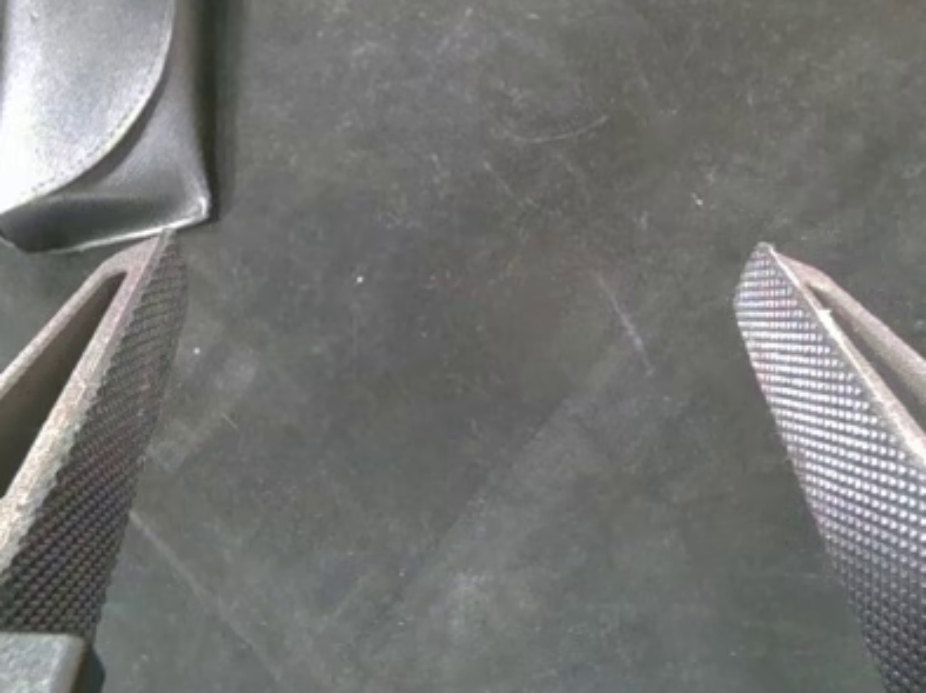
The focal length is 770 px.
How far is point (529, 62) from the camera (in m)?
0.247
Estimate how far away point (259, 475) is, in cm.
24.6
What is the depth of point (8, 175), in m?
0.244
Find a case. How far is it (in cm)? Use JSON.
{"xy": [99, 64], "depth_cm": 24.8}
